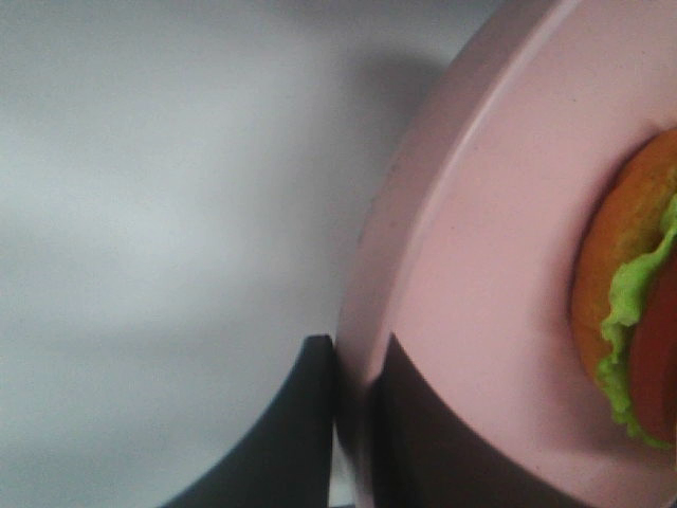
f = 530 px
Prompt: Is the surface at (554, 378) out past 7 cm from the camera?
A: No
B: Yes
Response: B: Yes

Prompt: Any idea how far the surface at (541, 38) is from the surface at (554, 378)?
A: 5.9 cm
B: 11.2 cm
Response: B: 11.2 cm

Prompt: What's the distance to the surface at (263, 467) from the camera position?
A: 10.0 cm
B: 7.0 cm
C: 3.4 cm
D: 4.9 cm
Response: B: 7.0 cm

Prompt: Depth difference? the surface at (136, 134) vs. the surface at (523, 58).
A: 8.9 cm
B: 5.4 cm
Response: A: 8.9 cm

Prompt: Which is further off, the surface at (541, 38) or the surface at (496, 368)?
A: the surface at (541, 38)
B: the surface at (496, 368)
Response: B: the surface at (496, 368)

Prompt: How much is the distance from the surface at (136, 134) to the surface at (80, 30)?
A: 0.6 cm
B: 3.3 cm
C: 1.0 cm
D: 1.8 cm
Response: B: 3.3 cm

Prompt: distance camera the surface at (80, 30)
A: 4.8 cm
B: 8.7 cm
C: 15.6 cm
Response: C: 15.6 cm

Prompt: Tell me the distance between the surface at (496, 368) and the surface at (263, 467).
A: 5.4 cm
B: 9.4 cm
Response: B: 9.4 cm

